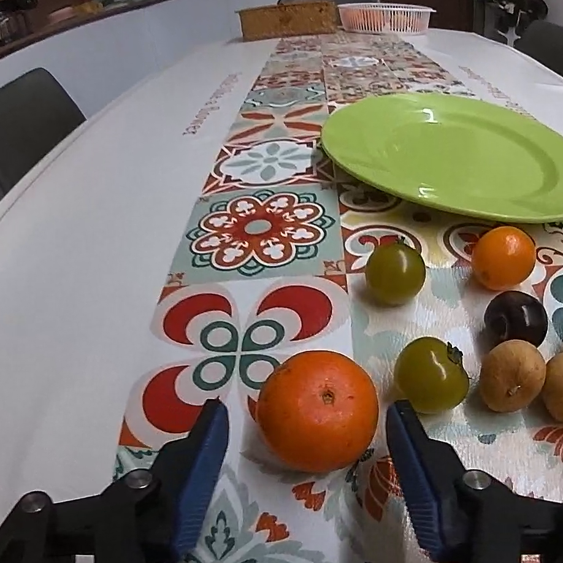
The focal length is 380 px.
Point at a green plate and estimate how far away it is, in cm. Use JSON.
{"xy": [455, 154], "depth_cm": 26.1}
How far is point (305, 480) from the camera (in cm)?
12.5
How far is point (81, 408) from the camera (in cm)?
15.1
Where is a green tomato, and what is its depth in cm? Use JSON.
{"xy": [432, 378], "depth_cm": 12.3}
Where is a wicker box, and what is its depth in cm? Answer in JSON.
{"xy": [312, 15], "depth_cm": 75.6}
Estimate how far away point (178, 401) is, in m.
0.15
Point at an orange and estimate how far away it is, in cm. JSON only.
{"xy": [319, 403], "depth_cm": 11.1}
